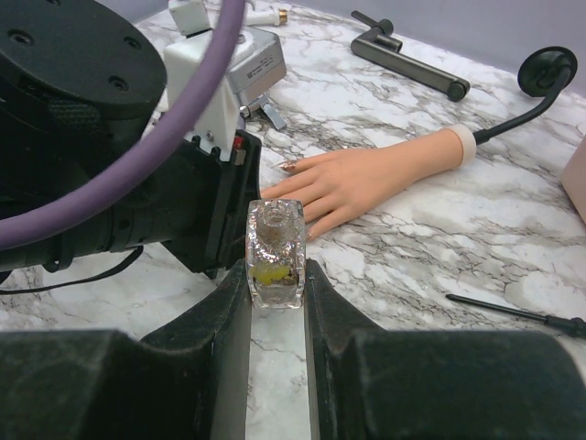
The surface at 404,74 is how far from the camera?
approximately 53.7 cm
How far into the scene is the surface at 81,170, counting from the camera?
approximately 13.1 cm
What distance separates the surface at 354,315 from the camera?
approximately 9.0 cm
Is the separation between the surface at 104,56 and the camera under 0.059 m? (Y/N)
N
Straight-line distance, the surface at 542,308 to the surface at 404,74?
approximately 37.5 cm
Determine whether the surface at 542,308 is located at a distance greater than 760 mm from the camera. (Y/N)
N
